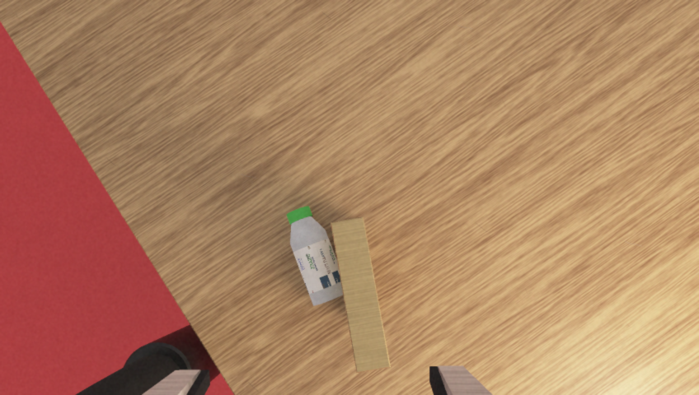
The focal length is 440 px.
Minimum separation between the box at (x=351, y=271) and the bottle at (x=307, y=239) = 0.6 centimeters
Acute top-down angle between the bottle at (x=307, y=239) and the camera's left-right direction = 69 deg
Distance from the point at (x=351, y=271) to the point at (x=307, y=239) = 17.8 centimeters
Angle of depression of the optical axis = 84 deg
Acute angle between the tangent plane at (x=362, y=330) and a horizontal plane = 0 deg
